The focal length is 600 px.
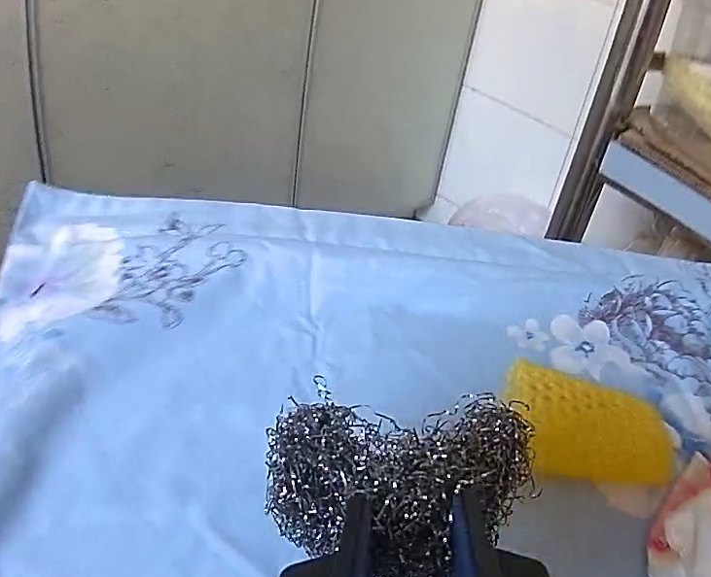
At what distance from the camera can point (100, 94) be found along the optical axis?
0.646m

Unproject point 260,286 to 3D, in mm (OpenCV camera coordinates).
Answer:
(-48, -2, 303)

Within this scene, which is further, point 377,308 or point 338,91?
point 338,91

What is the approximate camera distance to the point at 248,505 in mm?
214

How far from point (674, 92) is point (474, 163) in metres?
0.657

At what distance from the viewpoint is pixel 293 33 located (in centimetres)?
78.8

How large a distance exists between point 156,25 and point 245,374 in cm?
55.6

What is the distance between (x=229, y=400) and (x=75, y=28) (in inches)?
21.22

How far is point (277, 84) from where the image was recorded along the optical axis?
2.707 ft

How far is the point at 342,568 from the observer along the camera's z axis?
8.6 centimetres

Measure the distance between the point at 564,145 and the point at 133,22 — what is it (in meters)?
0.731

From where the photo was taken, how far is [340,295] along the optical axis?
31.0 centimetres

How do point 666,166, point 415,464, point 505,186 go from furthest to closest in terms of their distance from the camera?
1. point 505,186
2. point 666,166
3. point 415,464

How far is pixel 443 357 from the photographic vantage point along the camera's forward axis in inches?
11.41

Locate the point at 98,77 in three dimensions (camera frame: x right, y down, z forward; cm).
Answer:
(-30.3, -25.4, 63.1)

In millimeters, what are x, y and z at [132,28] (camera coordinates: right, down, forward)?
(-264, -309, 625)

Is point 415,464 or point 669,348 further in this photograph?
point 669,348

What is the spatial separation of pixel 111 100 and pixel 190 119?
0.124m

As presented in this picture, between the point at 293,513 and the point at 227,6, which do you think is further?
the point at 227,6

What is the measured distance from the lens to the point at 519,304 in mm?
324

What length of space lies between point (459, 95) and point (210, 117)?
0.545 m

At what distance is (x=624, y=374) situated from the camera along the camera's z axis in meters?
0.298

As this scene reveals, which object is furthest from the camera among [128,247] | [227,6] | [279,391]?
[227,6]
